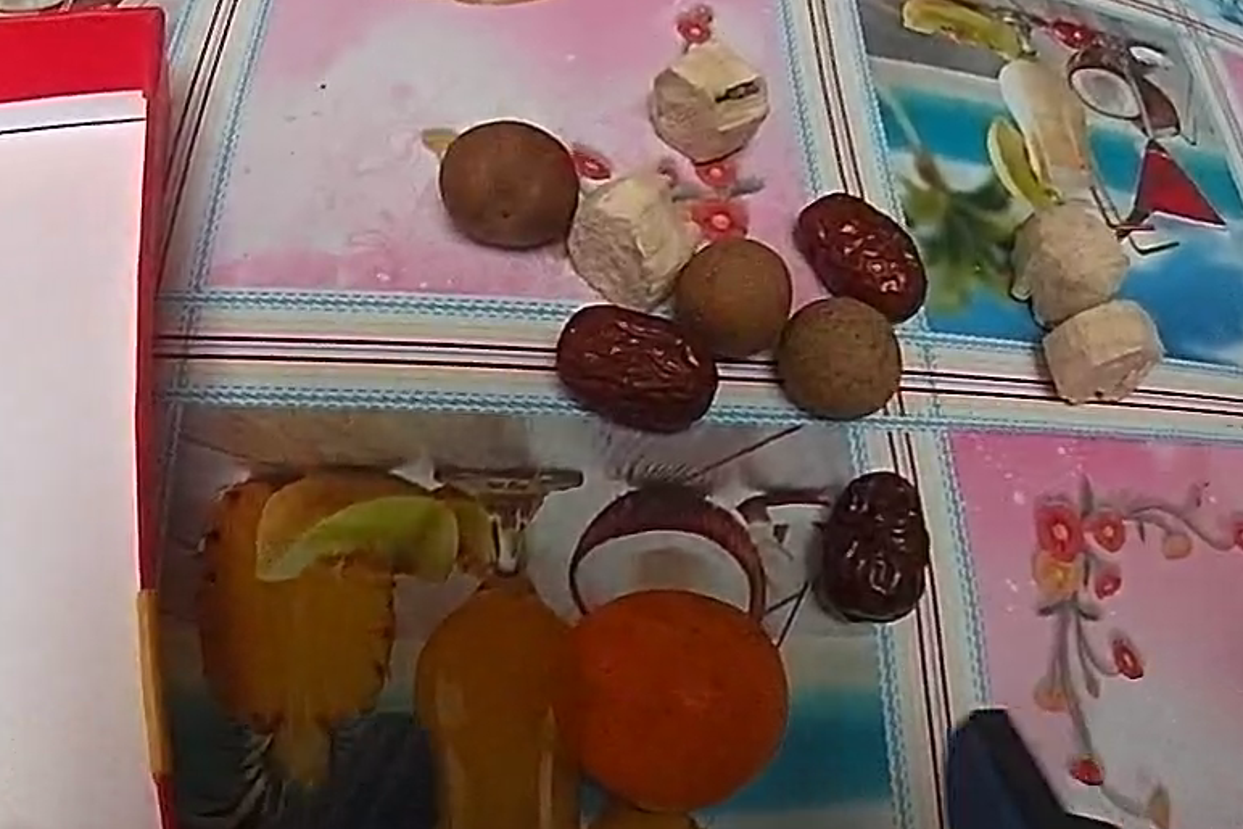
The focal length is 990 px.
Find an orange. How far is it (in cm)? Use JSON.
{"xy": [678, 696], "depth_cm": 13.2}
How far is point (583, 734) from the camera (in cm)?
13.4
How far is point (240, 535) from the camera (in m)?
0.152
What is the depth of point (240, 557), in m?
0.150
